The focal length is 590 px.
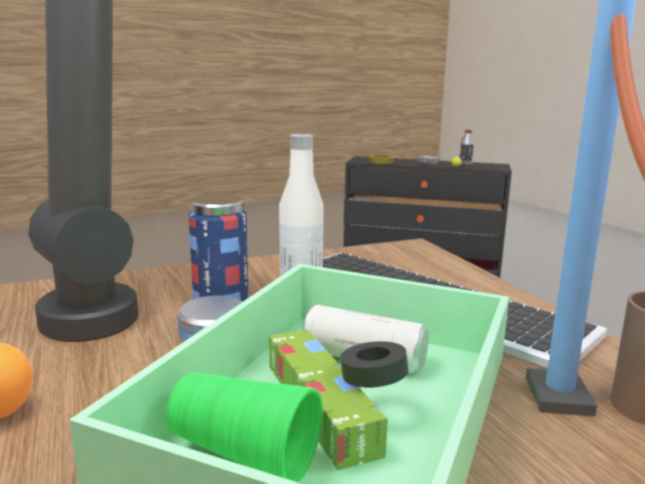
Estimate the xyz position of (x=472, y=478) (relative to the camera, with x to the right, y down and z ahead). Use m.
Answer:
(0.122, 0.193, 0.477)

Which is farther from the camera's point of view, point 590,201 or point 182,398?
point 590,201

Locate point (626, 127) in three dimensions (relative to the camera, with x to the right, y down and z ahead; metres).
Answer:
(0.228, -0.085, 0.439)

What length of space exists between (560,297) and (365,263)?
412mm

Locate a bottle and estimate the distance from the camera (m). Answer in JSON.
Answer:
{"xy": [301, 210], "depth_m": 0.771}

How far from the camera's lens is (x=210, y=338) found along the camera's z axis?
564 mm

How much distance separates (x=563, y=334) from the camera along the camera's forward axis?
22.23 inches

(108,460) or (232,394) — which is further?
(232,394)

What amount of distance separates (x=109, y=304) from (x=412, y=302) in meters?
0.369

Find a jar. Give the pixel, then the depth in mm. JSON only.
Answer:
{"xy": [218, 246], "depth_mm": 765}

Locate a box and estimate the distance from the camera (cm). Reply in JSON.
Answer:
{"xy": [342, 401], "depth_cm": 50.8}

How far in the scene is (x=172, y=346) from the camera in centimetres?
69.2

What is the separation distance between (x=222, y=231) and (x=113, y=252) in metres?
0.136

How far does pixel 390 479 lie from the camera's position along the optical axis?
47.1 centimetres

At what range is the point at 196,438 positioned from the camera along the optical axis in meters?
0.470

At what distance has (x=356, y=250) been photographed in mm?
1061

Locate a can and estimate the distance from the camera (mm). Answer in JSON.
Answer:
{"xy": [366, 328], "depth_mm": 631}

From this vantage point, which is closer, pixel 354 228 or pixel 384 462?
pixel 384 462

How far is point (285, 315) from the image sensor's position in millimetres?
716

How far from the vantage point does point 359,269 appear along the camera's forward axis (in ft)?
2.986

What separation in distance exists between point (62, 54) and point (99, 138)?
96mm
